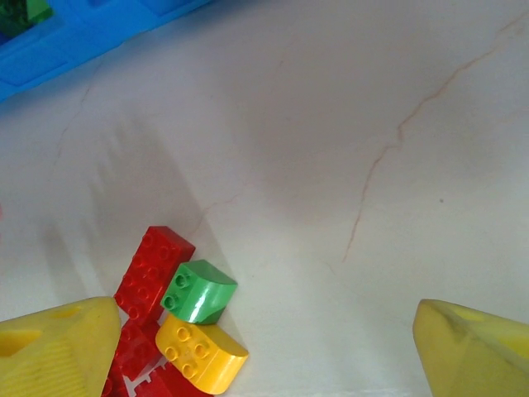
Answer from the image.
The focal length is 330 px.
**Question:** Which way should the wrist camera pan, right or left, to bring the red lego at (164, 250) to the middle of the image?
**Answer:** left

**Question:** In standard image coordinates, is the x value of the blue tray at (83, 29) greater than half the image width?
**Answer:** no

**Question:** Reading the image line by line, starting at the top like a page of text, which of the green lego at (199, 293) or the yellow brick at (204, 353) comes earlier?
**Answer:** the green lego

